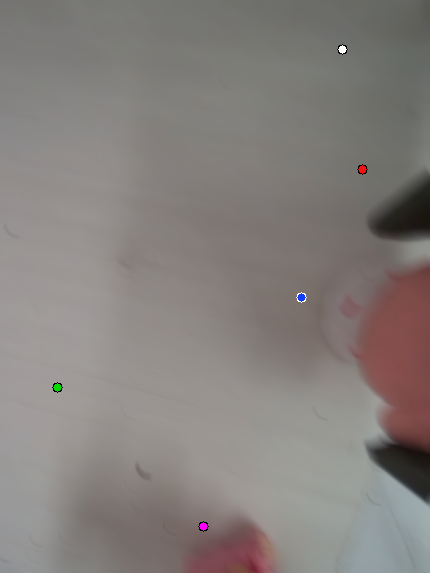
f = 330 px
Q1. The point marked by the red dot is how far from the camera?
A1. 12.7 centimetres

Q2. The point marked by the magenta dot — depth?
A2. 12.4 centimetres

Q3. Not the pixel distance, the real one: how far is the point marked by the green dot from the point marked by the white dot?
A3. 16.1 centimetres

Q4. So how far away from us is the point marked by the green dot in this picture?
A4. 13.4 centimetres

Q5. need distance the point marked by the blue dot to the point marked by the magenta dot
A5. 10.3 centimetres

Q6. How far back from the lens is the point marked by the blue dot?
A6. 12.6 centimetres

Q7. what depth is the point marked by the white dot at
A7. 13.0 centimetres

